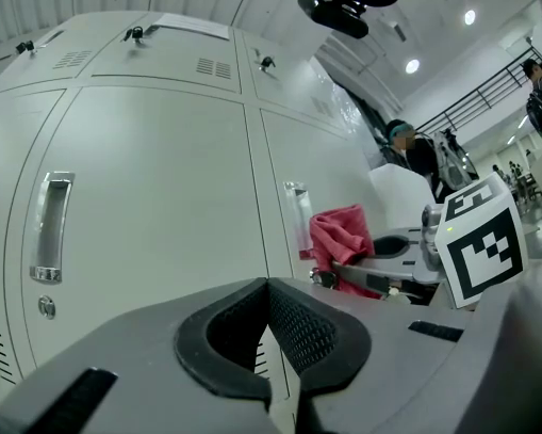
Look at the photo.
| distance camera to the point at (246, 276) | 16.0 centimetres. |
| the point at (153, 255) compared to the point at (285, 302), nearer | The point at (285, 302). |
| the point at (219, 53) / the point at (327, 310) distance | 46.2 centimetres. |
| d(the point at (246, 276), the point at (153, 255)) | 9.0 centimetres. |
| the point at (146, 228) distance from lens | 12.3 centimetres. |
